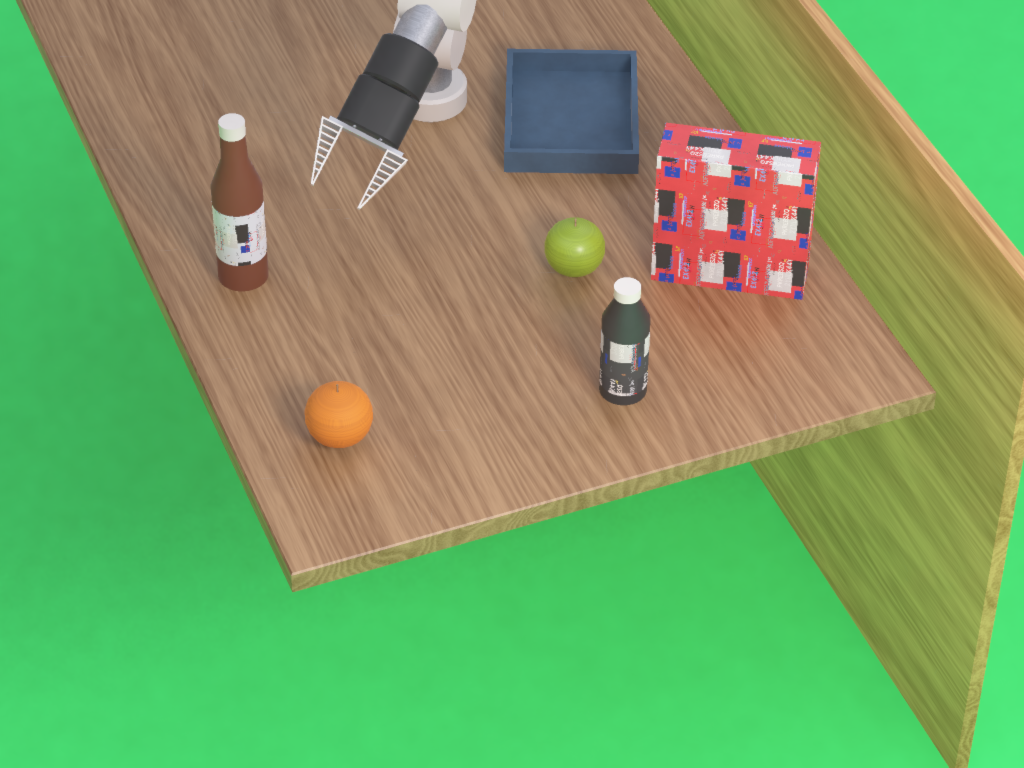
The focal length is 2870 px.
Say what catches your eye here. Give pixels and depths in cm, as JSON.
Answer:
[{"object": "tray", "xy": [571, 111], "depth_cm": 364.5}]

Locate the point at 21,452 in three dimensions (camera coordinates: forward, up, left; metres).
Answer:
(4.231, -0.101, 0.724)

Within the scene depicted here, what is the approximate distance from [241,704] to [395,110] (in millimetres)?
960

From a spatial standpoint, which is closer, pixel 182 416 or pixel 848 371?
pixel 848 371

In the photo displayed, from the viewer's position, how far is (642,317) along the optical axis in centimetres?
318.4

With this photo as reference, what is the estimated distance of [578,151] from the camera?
3.54m

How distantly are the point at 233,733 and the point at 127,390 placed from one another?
0.70 m

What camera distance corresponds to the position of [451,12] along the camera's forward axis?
3.34 meters

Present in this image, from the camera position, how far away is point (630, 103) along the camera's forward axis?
144.03 inches

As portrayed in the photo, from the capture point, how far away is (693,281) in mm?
3402

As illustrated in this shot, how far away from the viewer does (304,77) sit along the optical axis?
3.70 meters

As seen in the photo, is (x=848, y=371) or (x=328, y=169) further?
(x=328, y=169)

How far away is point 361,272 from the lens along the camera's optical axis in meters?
3.42

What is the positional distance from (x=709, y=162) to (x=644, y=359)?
0.24 meters

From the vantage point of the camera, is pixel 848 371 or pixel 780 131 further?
pixel 780 131

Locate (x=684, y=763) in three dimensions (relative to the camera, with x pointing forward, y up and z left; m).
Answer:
(3.811, -0.504, -0.229)

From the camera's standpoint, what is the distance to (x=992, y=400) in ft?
11.15

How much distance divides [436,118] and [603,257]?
0.33 metres
